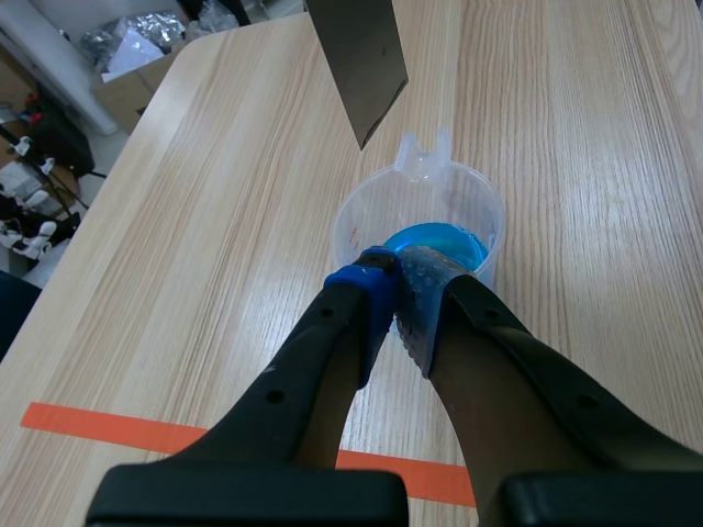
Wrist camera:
### Checking: how far is the surface at [309, 389] from my camera right now? Answer in cm.
7.0 centimetres

### How much farther than the surface at [335, 333] is the surface at [59, 156] from the camera? Answer in cm.
176.4 centimetres

### If I drew a straight line from the surface at [614, 506] to the surface at [335, 333], how long would it be? Answer in cm.
5.2 centimetres

